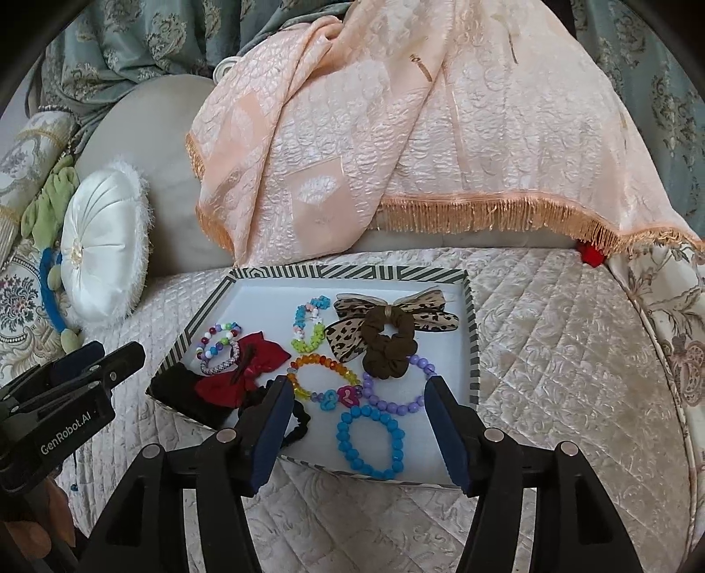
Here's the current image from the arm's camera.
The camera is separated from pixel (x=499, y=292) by 305 mm.
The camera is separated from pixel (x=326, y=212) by 365 mm.
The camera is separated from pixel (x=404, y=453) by 194 mm.
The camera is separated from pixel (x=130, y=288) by 395 mm.
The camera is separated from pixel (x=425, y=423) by 209 mm.
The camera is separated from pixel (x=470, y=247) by 392 mm.
